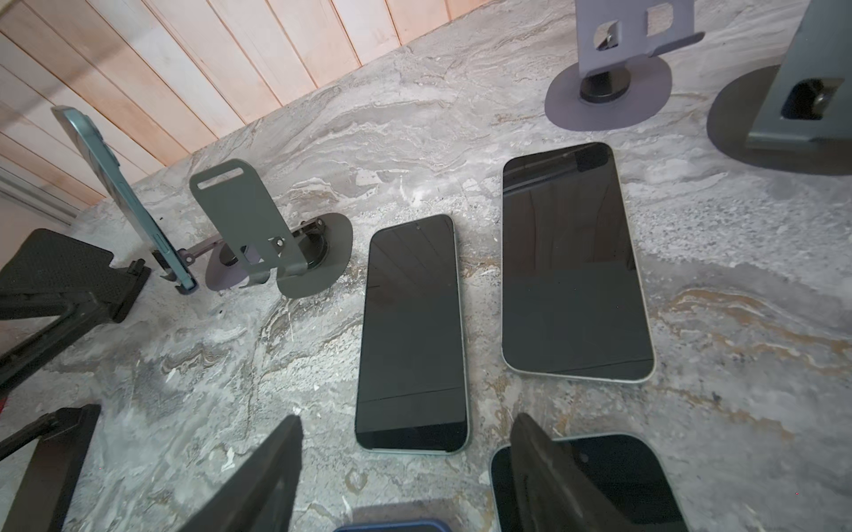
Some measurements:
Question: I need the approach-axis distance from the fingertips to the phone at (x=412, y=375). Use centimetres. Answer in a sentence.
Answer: In the gripper's forward direction, the gap from the tips to the phone at (x=412, y=375) measures 7 centimetres.

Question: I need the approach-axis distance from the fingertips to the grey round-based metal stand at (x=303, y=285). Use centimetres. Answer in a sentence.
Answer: Counting only the direction the gripper points, the grey round-based metal stand at (x=303, y=285) is ahead of the jaw tips by 17 centimetres.

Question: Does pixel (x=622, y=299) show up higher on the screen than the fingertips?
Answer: Yes.

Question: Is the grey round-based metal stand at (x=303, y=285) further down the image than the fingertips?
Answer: No.

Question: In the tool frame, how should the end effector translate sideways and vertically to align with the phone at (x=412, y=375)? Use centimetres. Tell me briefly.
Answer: It's 1 centimetre right and 5 centimetres down.

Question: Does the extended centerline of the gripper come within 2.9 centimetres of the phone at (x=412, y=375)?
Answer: No.

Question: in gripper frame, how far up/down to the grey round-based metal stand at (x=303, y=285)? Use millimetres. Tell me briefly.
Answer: Move 49 millimetres down.

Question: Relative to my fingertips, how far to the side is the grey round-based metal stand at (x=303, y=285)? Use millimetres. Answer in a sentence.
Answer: The TCP must translate sideways to align with the grey round-based metal stand at (x=303, y=285), by 87 millimetres left.

